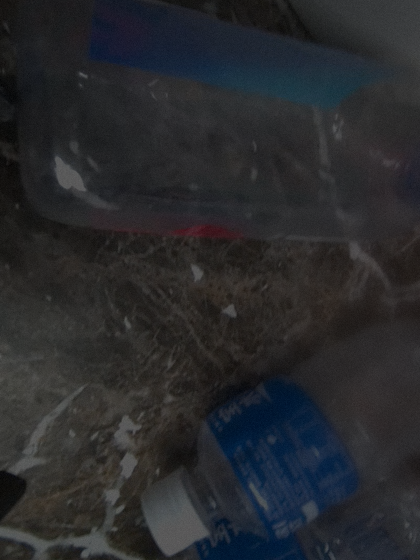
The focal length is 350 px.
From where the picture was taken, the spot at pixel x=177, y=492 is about 15.8 centimeters away.
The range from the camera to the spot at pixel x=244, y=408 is 16.9 centimeters.
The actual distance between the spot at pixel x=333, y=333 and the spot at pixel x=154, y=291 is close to 10.8 centimeters.
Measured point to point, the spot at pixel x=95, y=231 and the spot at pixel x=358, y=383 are 13.4 centimeters apart.
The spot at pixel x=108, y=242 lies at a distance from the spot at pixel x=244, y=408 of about 9.9 centimeters.
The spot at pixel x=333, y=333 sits 21.6 centimeters from the camera.
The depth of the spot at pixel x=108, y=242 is 16.1 centimeters.
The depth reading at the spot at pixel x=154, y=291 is 17.3 centimeters.
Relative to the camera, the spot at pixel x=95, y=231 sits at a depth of 15.8 centimeters.
